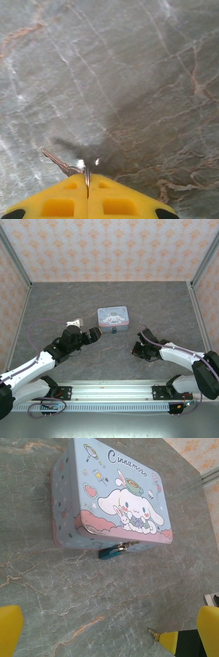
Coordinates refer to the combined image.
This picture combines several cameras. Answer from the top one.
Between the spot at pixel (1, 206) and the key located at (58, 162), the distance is 68 millimetres.
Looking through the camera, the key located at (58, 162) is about 109 millimetres away.
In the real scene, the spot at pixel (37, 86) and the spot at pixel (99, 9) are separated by 46 millimetres, point to point.
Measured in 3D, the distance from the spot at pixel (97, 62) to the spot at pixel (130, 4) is 25 millimetres.
